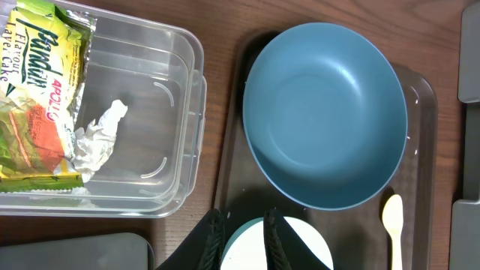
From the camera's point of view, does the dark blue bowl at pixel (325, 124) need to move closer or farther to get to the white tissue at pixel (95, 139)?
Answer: closer
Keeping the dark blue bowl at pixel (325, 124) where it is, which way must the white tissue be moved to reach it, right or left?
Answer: right
